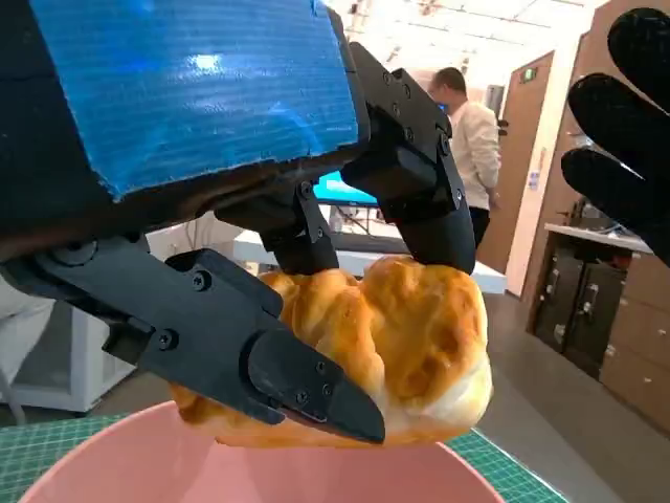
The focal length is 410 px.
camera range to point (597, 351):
2.2 metres
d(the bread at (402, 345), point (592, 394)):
2.5 metres
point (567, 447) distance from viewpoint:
1.6 metres
